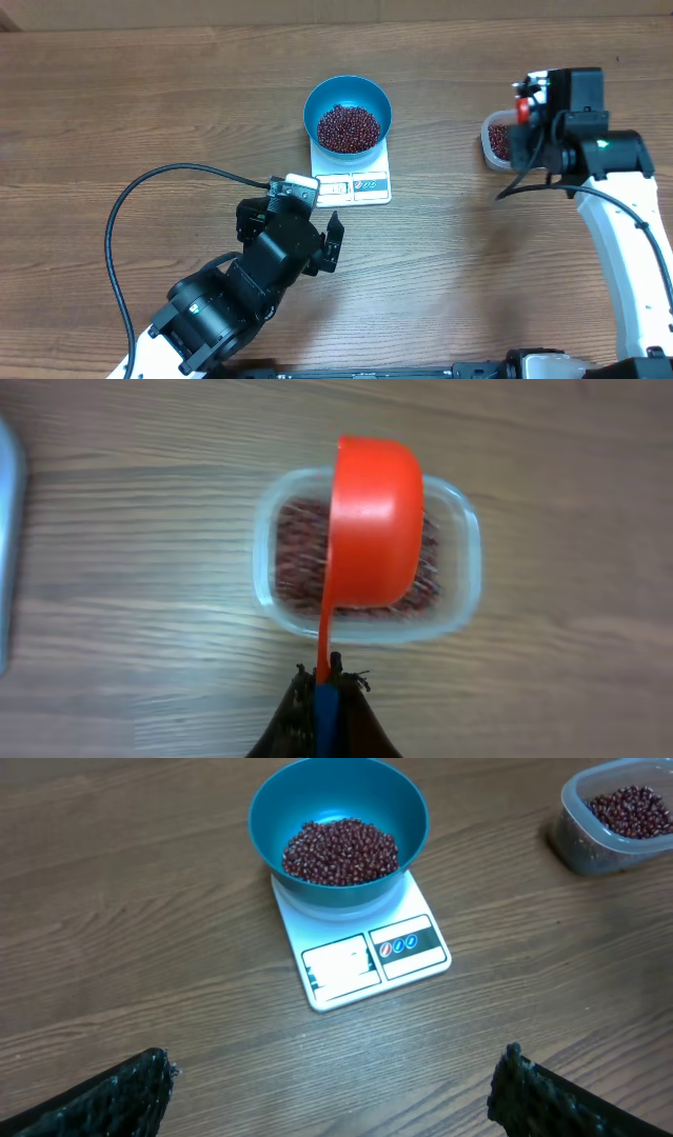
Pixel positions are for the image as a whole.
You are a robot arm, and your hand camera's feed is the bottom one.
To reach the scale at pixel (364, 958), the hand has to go right.
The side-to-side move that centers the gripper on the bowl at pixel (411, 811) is seven centimetres right.
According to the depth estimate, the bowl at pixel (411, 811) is thirty-four centimetres from the camera.
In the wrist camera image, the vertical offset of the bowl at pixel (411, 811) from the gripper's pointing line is five centimetres up.
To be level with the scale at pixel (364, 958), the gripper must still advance twenty-four centimetres.
